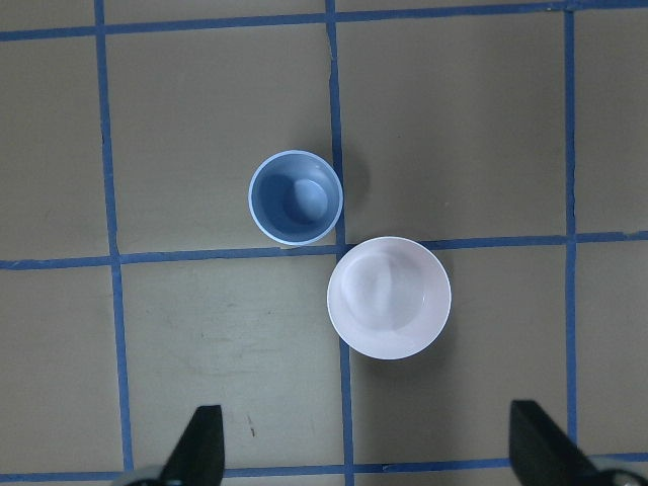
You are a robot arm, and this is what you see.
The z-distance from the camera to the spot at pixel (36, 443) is 21 in.
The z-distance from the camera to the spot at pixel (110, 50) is 19 in.
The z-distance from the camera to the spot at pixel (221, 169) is 19 in.
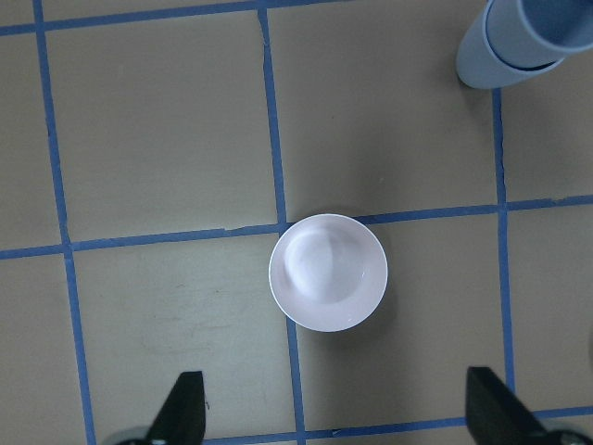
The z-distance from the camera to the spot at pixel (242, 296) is 19 in.
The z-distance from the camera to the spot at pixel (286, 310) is 17 in.
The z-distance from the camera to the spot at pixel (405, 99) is 18 in.
